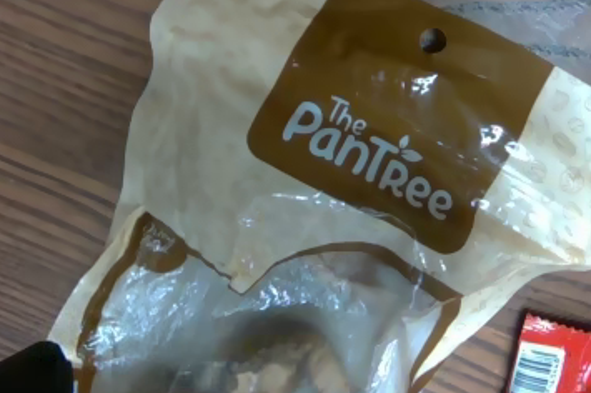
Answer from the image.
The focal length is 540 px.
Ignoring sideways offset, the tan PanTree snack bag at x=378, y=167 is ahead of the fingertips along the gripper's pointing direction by 7.0 centimetres.
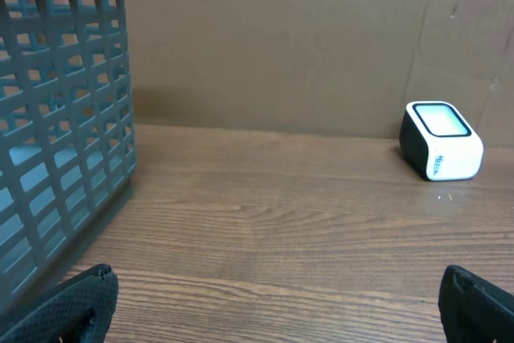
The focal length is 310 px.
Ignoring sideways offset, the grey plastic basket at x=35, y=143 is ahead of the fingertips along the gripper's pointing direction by 15.2 centimetres.
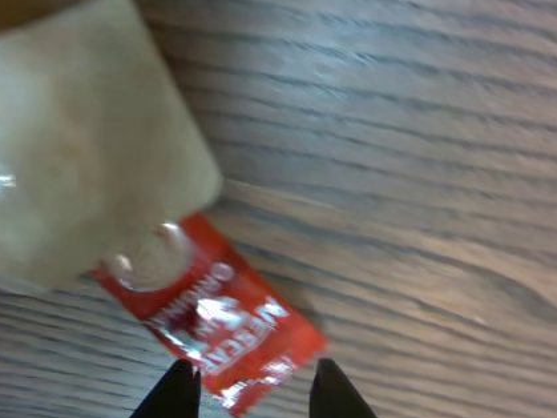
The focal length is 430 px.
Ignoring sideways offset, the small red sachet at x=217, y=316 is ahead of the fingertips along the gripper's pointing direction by 1.6 centimetres.
